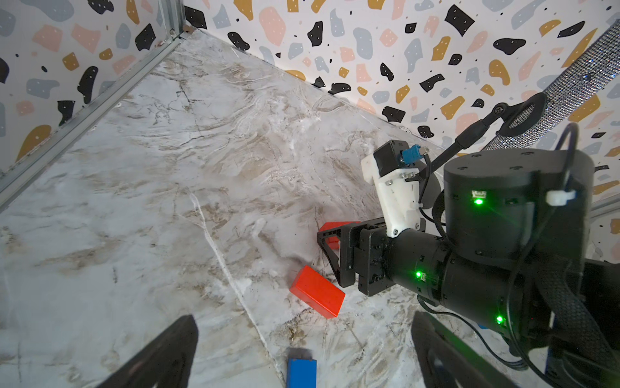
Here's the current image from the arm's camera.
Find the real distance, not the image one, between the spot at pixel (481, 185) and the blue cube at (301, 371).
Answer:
233 millimetres.
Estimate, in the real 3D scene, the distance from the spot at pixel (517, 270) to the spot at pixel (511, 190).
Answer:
52 millimetres.
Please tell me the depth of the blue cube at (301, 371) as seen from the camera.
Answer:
234 millimetres.
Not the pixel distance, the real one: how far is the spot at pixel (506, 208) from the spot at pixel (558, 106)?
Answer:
240 millimetres.
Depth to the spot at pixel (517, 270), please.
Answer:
137 millimetres.
